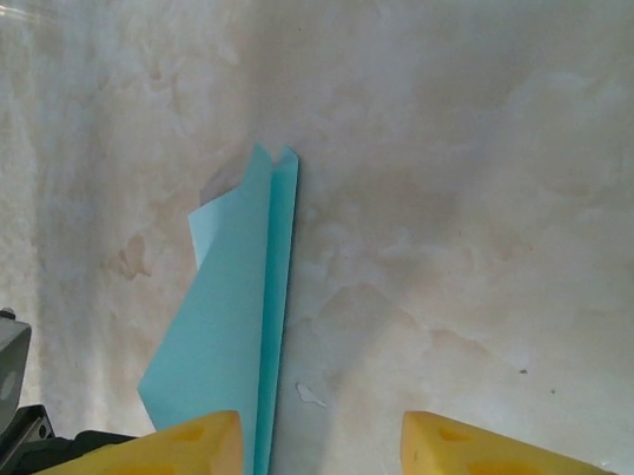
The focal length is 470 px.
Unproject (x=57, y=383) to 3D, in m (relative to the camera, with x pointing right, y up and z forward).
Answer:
(-0.241, -0.136, 0.422)

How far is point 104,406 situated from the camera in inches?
13.38

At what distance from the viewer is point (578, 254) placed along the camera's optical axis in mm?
110

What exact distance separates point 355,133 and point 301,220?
0.040 m

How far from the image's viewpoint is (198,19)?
0.222 metres

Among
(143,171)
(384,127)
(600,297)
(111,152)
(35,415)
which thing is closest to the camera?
(600,297)

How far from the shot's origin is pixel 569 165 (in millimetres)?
111

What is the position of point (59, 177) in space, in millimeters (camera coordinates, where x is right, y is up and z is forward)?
(-211, 49, 381)

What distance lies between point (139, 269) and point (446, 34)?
22.2 centimetres

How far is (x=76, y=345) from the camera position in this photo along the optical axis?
37.8cm

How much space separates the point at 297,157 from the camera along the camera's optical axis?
177 mm

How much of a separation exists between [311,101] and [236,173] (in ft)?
0.175

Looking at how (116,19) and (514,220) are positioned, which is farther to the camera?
(116,19)

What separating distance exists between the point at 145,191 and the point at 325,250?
0.148m

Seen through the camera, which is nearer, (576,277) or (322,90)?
(576,277)

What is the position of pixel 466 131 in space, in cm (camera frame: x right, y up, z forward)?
(4.1, 2.9, 13.0)

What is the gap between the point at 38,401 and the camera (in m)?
0.475

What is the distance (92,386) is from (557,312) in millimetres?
352

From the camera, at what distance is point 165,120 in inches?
9.82

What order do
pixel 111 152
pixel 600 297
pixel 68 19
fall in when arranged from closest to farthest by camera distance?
1. pixel 600 297
2. pixel 111 152
3. pixel 68 19

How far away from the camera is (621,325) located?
4.10 inches

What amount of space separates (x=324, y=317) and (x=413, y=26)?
0.101m
